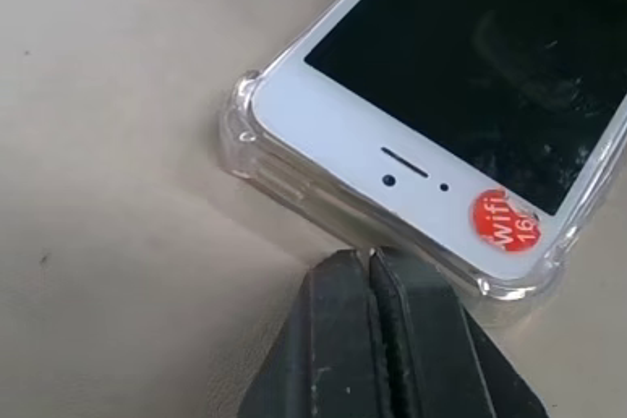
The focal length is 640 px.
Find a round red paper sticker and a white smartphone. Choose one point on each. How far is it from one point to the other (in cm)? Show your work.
Round red paper sticker: at (504, 222), depth ≈ 10.1 cm
White smartphone: at (507, 33), depth ≈ 12.0 cm
Offset across the image ≈ 3.7 cm
Depth offset = 12.0 − 10.1 = 1.9 cm
Straight-line distance = √(offset across the image² + depth offset²) = √(3.7² + 1.9²) = 4.2 cm
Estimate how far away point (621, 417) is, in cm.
10.0
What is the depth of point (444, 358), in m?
0.07
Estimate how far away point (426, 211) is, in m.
0.10
